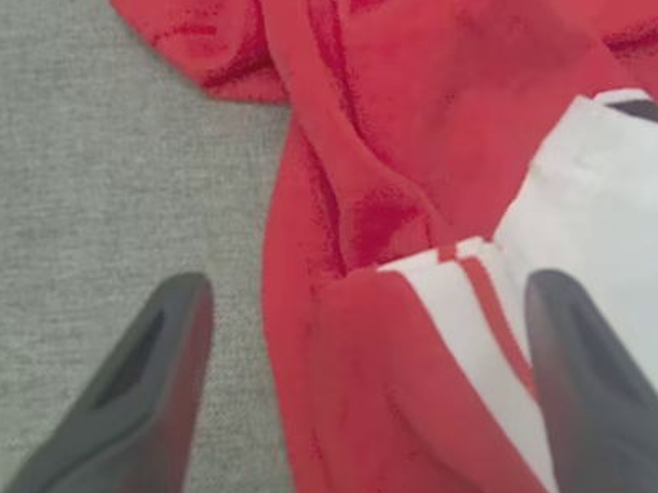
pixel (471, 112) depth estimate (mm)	174
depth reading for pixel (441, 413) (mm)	135
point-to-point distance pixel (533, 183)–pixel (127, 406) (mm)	105
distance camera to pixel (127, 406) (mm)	82
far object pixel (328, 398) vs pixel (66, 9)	pixel (66, 9)
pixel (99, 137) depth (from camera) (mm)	192
